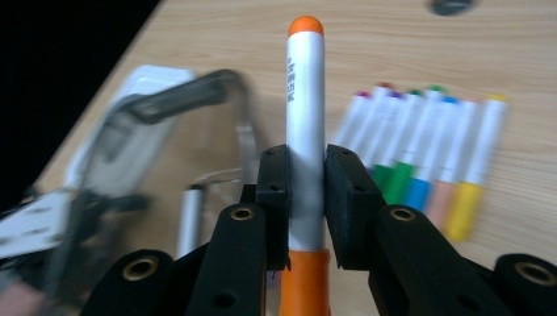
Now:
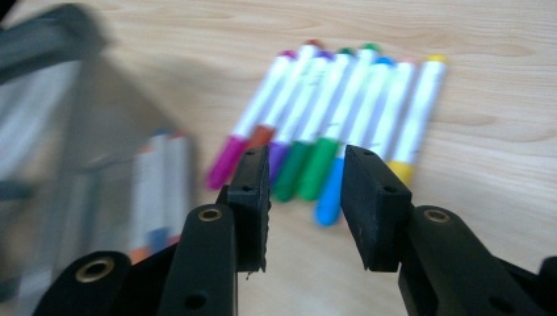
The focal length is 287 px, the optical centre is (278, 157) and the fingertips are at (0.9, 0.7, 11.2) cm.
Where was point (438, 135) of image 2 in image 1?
[503, 161]
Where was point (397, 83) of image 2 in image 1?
[463, 118]
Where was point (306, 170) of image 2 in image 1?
[387, 189]
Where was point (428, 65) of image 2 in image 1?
[490, 102]
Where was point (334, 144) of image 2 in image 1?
[409, 167]
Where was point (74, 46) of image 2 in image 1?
[220, 95]
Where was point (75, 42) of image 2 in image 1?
[221, 92]
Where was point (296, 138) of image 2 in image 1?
[377, 163]
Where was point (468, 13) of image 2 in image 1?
[524, 58]
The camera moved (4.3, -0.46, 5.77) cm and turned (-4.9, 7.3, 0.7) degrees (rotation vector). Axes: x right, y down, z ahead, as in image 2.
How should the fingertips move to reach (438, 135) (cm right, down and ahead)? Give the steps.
In image 1: (503, 161)
Lens distortion: small, but there's too little parallax to triangulate reliably
Estimated depth ≈ 19.9 cm
Right of the camera = (x - centre x) * depth / focal length = (438 - 278) * 19.9 / 287 = 11.1 cm
Down from the camera = (y - centre y) * depth / focal length = (135 - 157) * 19.9 / 287 = -1.5 cm
Offset = (right, down, depth) - fingertips = (11.1, -1.5, 19.9) - (0.9, 0.7, 11.2) = (10.2, -2.2, 8.7) cm
Between the fingers? no
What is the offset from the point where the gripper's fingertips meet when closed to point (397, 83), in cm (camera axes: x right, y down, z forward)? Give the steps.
In image 1: (463, 118)
Lens distortion: small
Without the rotation = (463, 118) rotated by (4.9, -7.3, -0.7) degrees = (417, 94)
Disparity in x = 417 - 397 = 20 px
Pixels from centre = 417 - 278 = 139 px
Depth = (focal length * move right - pixels from centre * move ahead) / disparity = (287 * 4.3 - 139 * 5.77) / 20 = (1234.1 - 802.03) / 20 = 432.07 / 20 = 21.6 cm
Right of the camera ≈ 9.1 cm
Down from the camera ≈ -5.7 cm
Offset = (right, down, depth) - fingertips = (9.1, -5.7, 21.6) - (0.9, 0.7, 11.2) = (8.2, -6.4, 10.4) cm
Between the fingers? no
